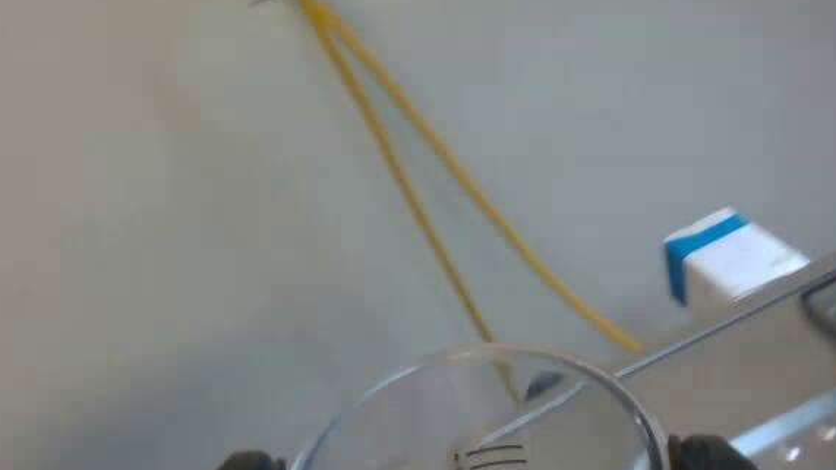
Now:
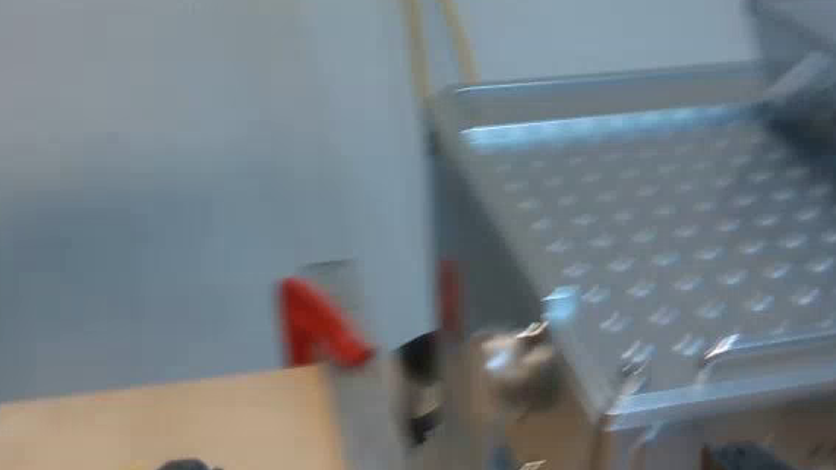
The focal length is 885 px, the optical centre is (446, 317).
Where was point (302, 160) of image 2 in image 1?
[310, 310]
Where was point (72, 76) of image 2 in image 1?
[53, 323]
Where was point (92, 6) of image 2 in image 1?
[47, 253]
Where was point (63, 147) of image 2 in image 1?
[71, 389]
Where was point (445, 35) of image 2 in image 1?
[412, 140]
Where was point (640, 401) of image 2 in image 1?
out of view
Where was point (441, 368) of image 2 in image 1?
out of view
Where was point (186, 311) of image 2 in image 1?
out of view
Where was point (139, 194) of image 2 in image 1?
[161, 401]
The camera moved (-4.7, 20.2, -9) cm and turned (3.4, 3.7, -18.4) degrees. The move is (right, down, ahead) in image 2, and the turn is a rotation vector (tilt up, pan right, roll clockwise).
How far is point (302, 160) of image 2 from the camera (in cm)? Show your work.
Match in image 1: (310, 310)
Lens distortion: small
Corrected for the turn = (310, 310) rotated by (-3.4, -3.7, 18.4) degrees = (253, 310)
Parallax in y = 310 - 160 = 150 px
Pixels from centre = 310 - 317 = -7 px
Depth = (focal length * move down - pixels from centre * move ahead) / parallax = (885 * 20.2 - (-7) * (-9)) / 150 = (17877 - 63) / 150 = 17814 / 150 = 118.8 cm
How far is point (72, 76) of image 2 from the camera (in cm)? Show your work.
Match in image 1: (53, 323)
Lens distortion: small
Corrected for the turn = (53, 323) rotated by (-3.4, -3.7, 18.4) degrees = (-5, 238)
Parallax in y = 238 - 76 = 162 px
Pixels from centre = 238 - 317 = -79 px
Depth = (focal length * move down - pixels from centre * move ahead) / parallax = (885 * 20.2 - (-79) * (-9)) / 162 = (17877 - 711) / 162 = 17166 / 162 = 106.0 cm
